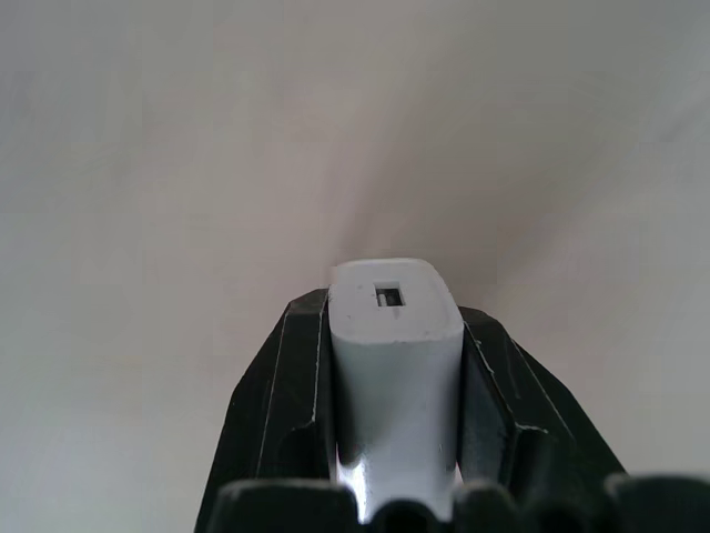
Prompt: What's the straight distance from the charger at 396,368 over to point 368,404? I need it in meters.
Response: approx. 0.008m

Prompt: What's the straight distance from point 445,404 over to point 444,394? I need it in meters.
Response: approx. 0.002m

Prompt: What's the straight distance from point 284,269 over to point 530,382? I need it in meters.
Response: approx. 0.069m

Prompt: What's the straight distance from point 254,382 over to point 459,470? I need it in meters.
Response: approx. 0.042m

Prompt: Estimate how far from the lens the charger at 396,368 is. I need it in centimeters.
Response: approx. 7.2cm

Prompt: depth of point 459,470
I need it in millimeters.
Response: approx. 80mm

